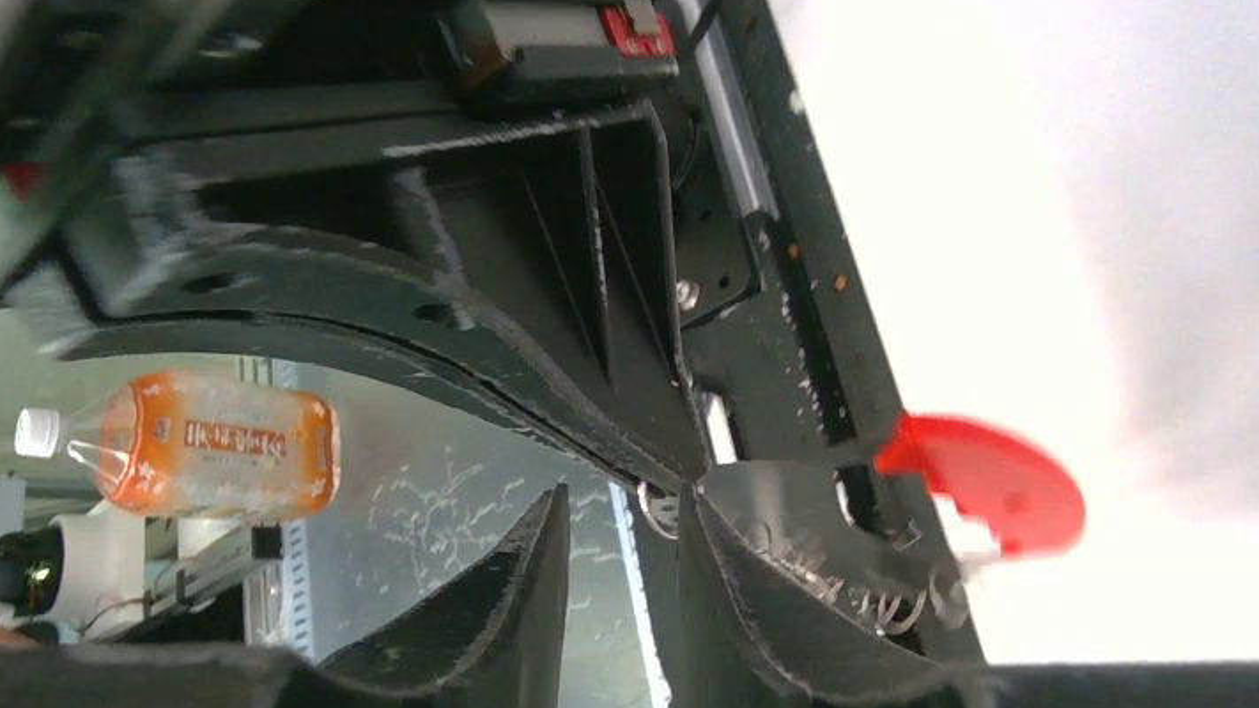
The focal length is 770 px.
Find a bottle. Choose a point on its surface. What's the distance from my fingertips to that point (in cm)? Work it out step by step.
Where the fingertips would meet: at (621, 503), depth ≈ 14.9 cm
Bottle: at (199, 443), depth ≈ 51.8 cm
Ahead = object depth − fingertip depth = 51.8 − 14.9 = 36.9 cm
Right of the fingertips ≈ -29.2 cm
Down from the fingertips ≈ 0.2 cm
Distance = √(ahead² + right² + down²) = √(36.9² + (-29.2)² + 0.2²) = 47.1 cm
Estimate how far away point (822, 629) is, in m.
0.082
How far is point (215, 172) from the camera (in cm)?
7.8
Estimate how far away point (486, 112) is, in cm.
11.1
